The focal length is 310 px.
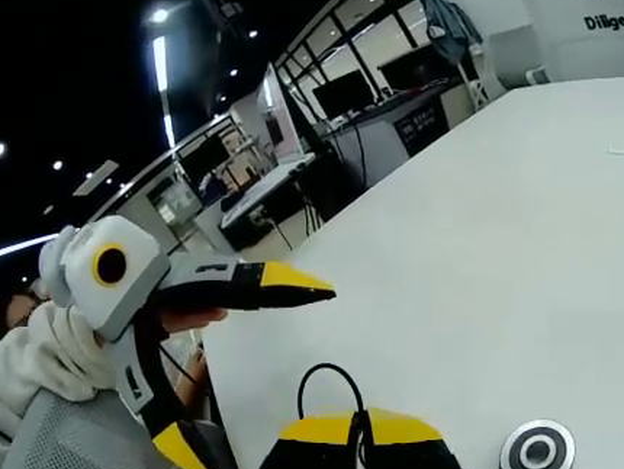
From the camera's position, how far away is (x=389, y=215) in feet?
1.555

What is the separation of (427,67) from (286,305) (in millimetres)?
2619

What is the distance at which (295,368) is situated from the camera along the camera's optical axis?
0.959 ft

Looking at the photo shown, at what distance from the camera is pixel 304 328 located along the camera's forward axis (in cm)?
34.3

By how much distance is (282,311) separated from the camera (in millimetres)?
409

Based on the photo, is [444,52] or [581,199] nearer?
[581,199]

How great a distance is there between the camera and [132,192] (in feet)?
15.491

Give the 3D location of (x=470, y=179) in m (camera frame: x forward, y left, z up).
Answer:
(0.426, -0.242, 0.091)

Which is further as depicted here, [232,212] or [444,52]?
[444,52]

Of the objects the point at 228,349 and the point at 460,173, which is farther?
the point at 460,173

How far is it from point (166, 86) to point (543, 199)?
3.756 meters

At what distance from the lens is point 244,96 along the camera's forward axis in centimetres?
479.0

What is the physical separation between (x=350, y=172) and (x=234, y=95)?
130.00 inches

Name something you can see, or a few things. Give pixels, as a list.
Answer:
- black rubber ring [327,376]

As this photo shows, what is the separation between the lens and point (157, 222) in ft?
15.537

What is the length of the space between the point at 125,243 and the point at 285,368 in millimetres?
204

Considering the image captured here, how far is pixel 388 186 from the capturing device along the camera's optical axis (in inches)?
23.70

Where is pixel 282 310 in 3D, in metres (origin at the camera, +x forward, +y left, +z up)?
(0.412, 0.042, -0.102)
